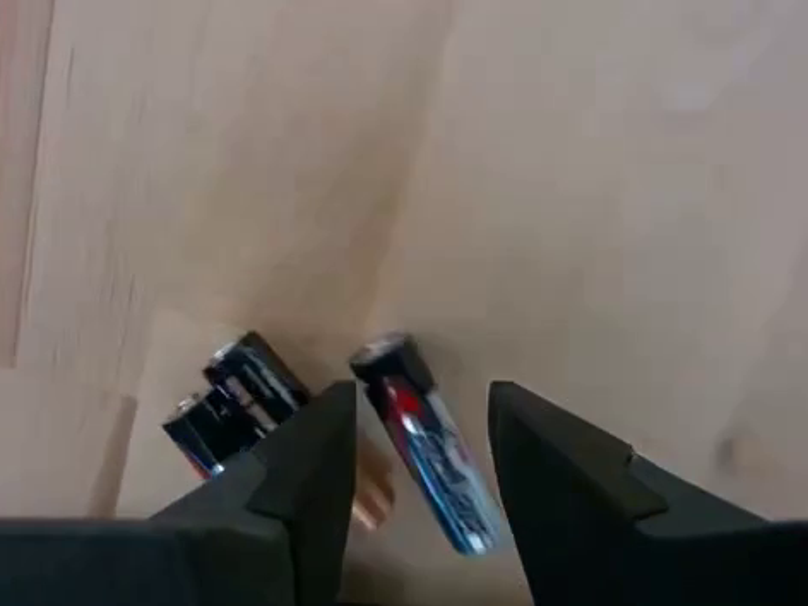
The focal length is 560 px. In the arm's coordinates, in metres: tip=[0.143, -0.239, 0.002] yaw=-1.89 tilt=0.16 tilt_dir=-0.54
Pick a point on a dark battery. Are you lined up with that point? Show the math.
Dark battery: pixel (249, 374)
Going straight down, the gripper lands at: (428, 399)
Error right in the image ~ -0.038 m
Error up in the image ~ 0.005 m
Image right, in the arm's axes = (cos(yaw), sin(yaw)) = (cos(-1.89), sin(-1.89)) = (-0.314, -0.949)
Image up, in the arm's axes = (-sin(yaw), cos(yaw)) = (0.949, -0.314)
Move = error right * image right + error up * image up = -0.038 * (-0.314, -0.949) + 0.005 * (0.949, -0.314) = (0.017, 0.034) m
New position = tip + move = (0.143, -0.239) + (0.017, 0.034) = (0.160, -0.205) m
Length of the move = sqrt(0.017**2 + 0.034**2) = 0.038 m
Lined up (within 0.02 m)? 0.038 >= 0.02, so no
